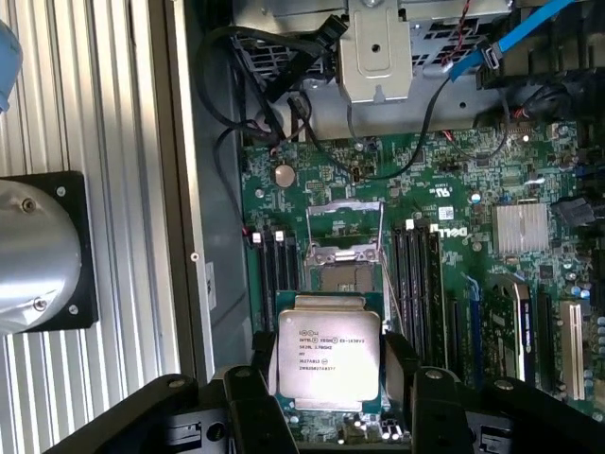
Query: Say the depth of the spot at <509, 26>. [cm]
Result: 25.6 centimeters from the camera.
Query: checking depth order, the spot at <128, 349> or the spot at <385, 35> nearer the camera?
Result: The spot at <385, 35>, it seems.
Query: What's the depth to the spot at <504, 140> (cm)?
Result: I'd say 31.7 centimeters.
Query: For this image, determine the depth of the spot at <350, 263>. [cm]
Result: The camera is 34.0 centimeters from the spot at <350, 263>.
